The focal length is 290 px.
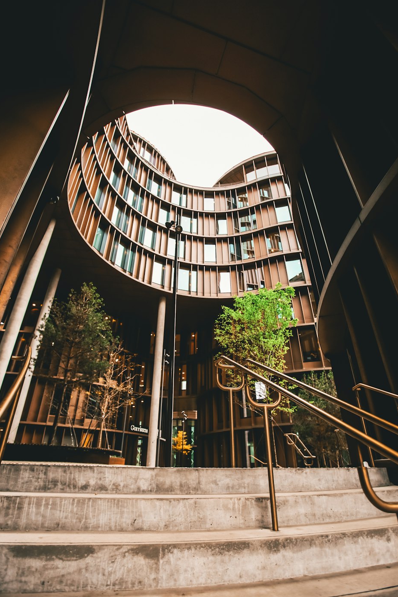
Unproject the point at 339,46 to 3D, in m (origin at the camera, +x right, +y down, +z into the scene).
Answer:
(2.61, -4.65, 5.44)

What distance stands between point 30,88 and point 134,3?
119 inches

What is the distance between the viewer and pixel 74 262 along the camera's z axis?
59.7ft

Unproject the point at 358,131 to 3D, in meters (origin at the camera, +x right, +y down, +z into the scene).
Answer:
(3.02, -3.15, 5.51)

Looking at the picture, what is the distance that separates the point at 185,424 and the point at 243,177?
25939 millimetres

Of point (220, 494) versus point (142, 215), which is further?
point (142, 215)

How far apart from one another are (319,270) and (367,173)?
8.29ft

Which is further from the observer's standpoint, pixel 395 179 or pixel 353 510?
pixel 395 179

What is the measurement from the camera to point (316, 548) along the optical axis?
212cm

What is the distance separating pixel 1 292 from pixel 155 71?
227 inches

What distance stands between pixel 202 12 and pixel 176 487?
7.97 m

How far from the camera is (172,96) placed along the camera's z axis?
727cm

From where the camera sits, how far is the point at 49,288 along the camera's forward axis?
16280mm

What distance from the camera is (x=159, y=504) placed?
8.36 ft

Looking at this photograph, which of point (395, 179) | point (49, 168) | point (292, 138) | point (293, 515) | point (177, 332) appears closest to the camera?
point (293, 515)

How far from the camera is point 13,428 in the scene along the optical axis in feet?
40.8

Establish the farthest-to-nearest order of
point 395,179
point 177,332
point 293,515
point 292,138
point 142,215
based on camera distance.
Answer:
point 177,332
point 142,215
point 292,138
point 395,179
point 293,515

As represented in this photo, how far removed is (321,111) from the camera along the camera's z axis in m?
6.08

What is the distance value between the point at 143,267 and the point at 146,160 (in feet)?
32.5

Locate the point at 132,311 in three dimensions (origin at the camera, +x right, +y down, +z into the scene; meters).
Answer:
(-5.61, 1.12, 23.95)

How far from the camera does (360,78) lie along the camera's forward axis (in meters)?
5.28

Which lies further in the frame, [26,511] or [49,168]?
[49,168]

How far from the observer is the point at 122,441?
1986cm
